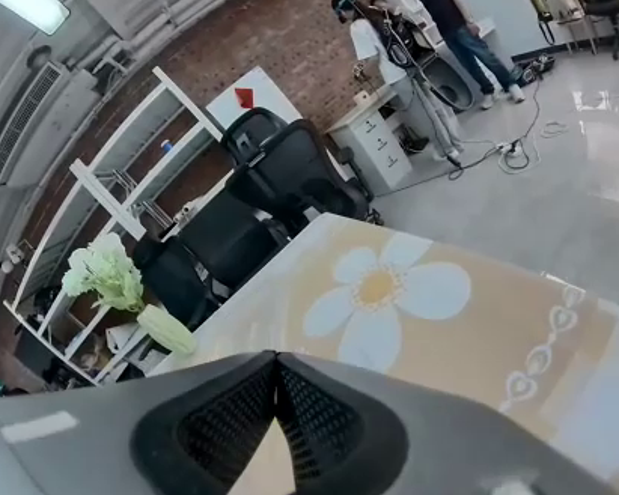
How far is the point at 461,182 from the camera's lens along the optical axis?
147.9cm

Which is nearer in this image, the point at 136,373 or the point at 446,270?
the point at 446,270

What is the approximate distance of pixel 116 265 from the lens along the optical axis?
33.4 cm

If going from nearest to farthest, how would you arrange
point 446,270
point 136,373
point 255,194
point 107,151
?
point 446,270, point 136,373, point 255,194, point 107,151

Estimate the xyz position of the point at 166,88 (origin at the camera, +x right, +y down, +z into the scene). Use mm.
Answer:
(-993, -1154, 1224)

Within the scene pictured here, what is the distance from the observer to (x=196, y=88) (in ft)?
5.787

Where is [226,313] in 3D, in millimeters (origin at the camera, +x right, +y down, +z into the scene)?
(-165, 136, 431)

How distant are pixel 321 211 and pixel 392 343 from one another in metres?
0.964

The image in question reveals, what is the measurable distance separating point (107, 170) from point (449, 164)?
9.667 feet

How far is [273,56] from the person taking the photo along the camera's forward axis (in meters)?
1.860

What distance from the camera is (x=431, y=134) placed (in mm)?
1677

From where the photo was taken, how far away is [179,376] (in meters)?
0.073

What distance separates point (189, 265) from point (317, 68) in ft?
7.466

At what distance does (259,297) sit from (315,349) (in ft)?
0.635

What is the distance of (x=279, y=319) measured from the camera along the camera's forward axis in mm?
311

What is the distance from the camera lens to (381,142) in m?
1.867

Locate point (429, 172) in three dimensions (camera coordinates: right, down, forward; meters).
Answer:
(1.048, -0.636, 1.825)

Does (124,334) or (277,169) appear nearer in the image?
(277,169)

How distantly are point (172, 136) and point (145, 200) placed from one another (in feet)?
2.278

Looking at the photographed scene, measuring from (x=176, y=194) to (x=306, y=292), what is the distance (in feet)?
7.248

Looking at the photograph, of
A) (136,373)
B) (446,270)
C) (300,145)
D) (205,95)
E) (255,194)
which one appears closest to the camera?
(446,270)

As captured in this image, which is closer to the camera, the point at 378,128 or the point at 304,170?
the point at 304,170

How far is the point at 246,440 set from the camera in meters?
0.079
